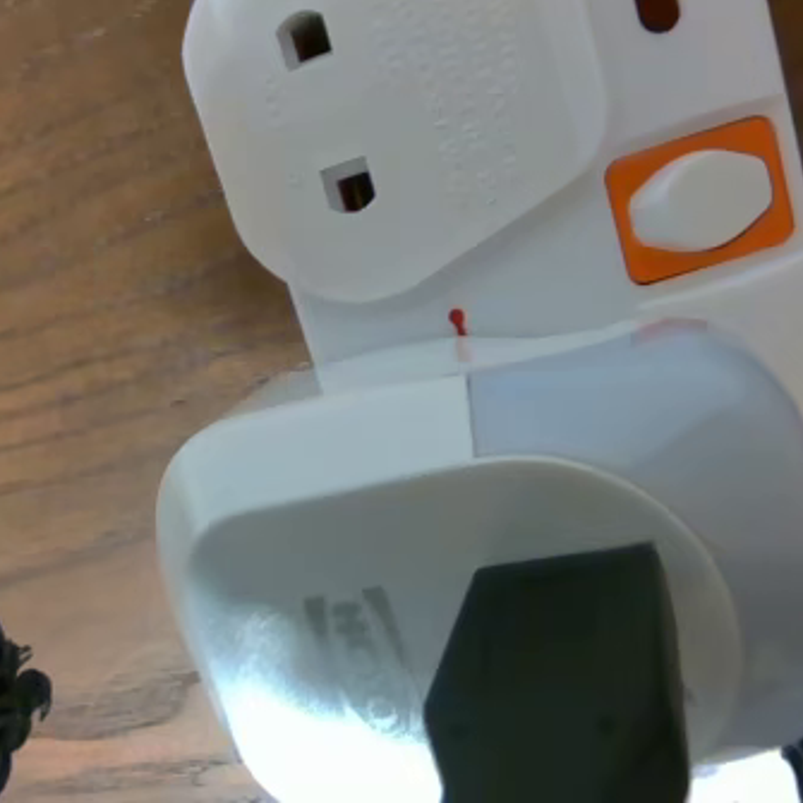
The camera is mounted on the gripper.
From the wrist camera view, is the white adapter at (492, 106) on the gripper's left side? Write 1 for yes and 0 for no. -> 0
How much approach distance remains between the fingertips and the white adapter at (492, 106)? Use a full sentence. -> The along-axis distance from the fingertips to the white adapter at (492, 106) works out to 2.3 cm.
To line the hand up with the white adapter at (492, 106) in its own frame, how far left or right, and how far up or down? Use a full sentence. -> The alignment correction needed for the white adapter at (492, 106) in the end effector's frame is 1.6 cm to the right and 6.1 cm up.
